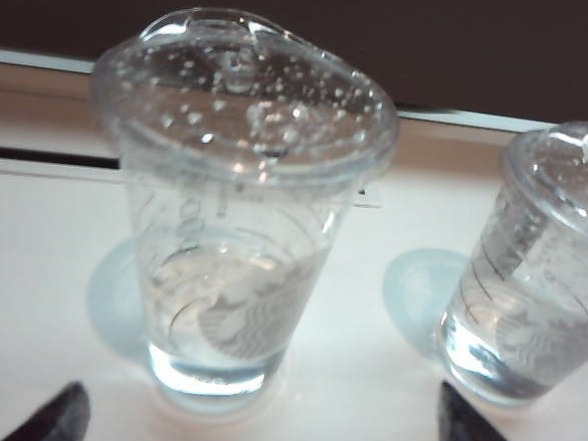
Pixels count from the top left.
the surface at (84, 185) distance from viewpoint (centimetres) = 32.1
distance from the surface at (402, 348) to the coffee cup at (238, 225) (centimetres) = 16.8
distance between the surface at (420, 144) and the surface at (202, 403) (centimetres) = 34.2
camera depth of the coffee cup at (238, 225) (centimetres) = 13.5
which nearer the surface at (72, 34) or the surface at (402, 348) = surface at (402, 348)
